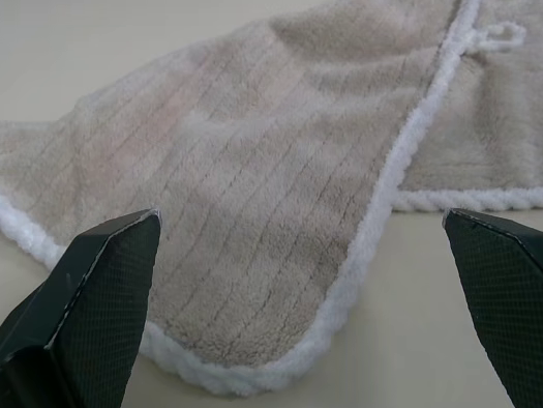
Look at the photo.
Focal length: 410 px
d(the surface at (354, 155), the surface at (163, 107))	92 millimetres
the surface at (163, 107) range from camera	193 millimetres
the surface at (195, 369) vs the surface at (361, 115) nearer camera	the surface at (195, 369)
camera-to-surface at (274, 182) distance	164 millimetres
Euclidean distance the surface at (411, 176) to the surface at (201, 385)	113 millimetres
depth at the surface at (411, 176)	171 millimetres
depth reading for the surface at (201, 385)	122 millimetres
the surface at (354, 155) range from camera	177 millimetres
